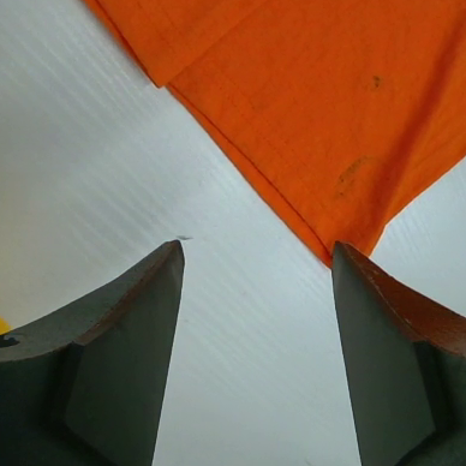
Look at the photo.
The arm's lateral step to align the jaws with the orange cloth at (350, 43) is 4.4cm to the right.
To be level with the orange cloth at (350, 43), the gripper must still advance 11.8cm.
